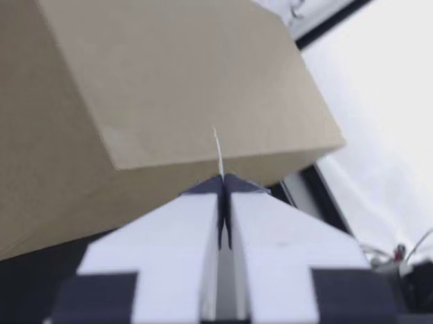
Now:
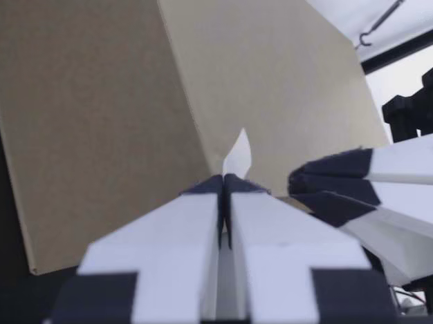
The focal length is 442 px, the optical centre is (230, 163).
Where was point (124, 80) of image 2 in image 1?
[23, 76]
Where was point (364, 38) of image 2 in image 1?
[295, 10]
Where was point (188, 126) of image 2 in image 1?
[81, 107]
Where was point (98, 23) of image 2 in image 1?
out of view
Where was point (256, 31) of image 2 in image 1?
[157, 18]
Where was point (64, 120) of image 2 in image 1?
out of view
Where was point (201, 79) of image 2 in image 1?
[92, 65]
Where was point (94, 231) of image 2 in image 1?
[20, 216]
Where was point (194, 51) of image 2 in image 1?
[82, 41]
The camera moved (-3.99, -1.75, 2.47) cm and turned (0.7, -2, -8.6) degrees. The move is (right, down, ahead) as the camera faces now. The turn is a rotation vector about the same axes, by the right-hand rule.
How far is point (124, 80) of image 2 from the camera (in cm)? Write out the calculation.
Match in image 1: (23, 76)
Lens distortion: small
Without the rotation = (23, 76) rotated by (-0.7, 2, 8.6) degrees = (57, 55)
Disparity in x = 57 - 124 = -67 px
Pixels from centre = 57 - 230 = -173 px
Depth = (focal length * move right - pixels from centre * move ahead) / disparity = (442 * (-3.99) - (-173) * 2.47) / (-67) = (-1763.58 - (-427.31)) / (-67) = -1336.27 / (-67) = 19.9 cm
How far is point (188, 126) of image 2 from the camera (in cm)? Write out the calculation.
Match in image 1: (81, 107)
Lens distortion: small
Without the rotation = (81, 107) rotated by (-0.7, 2, 8.6) degrees = (108, 93)
Disparity in x = 108 - 188 = -80 px
Pixels from centre = 108 - 230 = -122 px
Depth = (focal length * move right - pixels from centre * move ahead) / disparity = (442 * (-3.99) - (-122) * 2.47) / (-80) = (-1763.58 - (-301.34)) / (-80) = -1462.24 / (-80) = 18.3 cm
